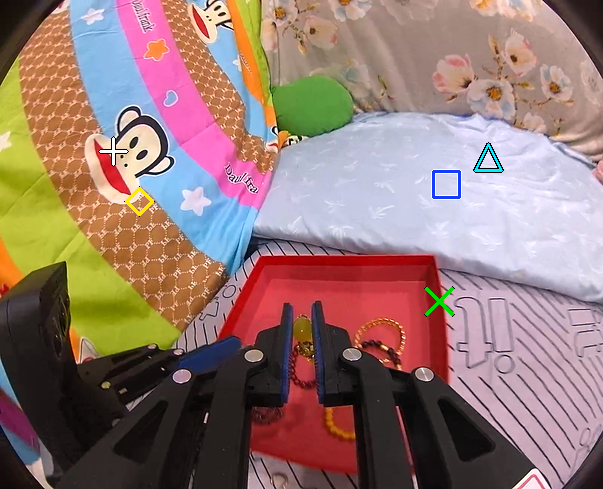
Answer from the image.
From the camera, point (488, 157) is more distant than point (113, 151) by 12.7 centimetres.
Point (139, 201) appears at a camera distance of 33.8 centimetres.
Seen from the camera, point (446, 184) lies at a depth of 38.1 centimetres.
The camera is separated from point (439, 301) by 21.3 centimetres.
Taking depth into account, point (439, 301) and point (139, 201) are 47.7 centimetres apart.
